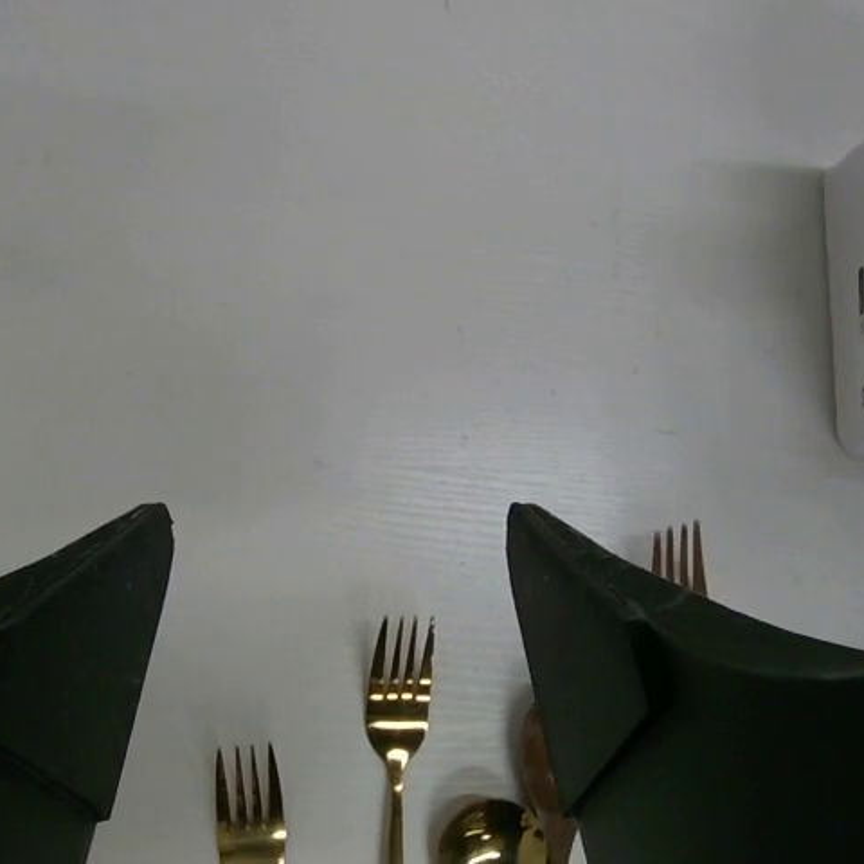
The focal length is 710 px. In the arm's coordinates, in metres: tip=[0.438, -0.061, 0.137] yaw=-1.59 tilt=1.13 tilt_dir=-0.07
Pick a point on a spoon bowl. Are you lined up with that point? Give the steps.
Spoon bowl: at (483, 834)
Spot straight below the gripper: (311, 562)
Gap right in the picture ≈ 0.062 m
Gap up in the picture ≈ -0.097 m
Picture right, in the arm's axes = (cos(yaw), sin(yaw)) = (cos(-1.59), sin(-1.59)) = (-0.019, -1.000)
Picture up, in the arm's axes = (-sin(yaw), cos(yaw)) = (1.000, -0.019)
Move = gap right * picture right + gap up * picture up = 0.062 * (-0.019, -1.000) + (-0.097) * (1.000, -0.019) = (-0.098, -0.060) m
New position = tip + move = (0.438, -0.061) + (-0.098, -0.060) = (0.340, -0.121) m
Distance to move = sqrt((-0.098)^2 + (-0.060)^2) = 0.115 m
Lined up (within 0.02 m)? 0.115 >= 0.02, so no
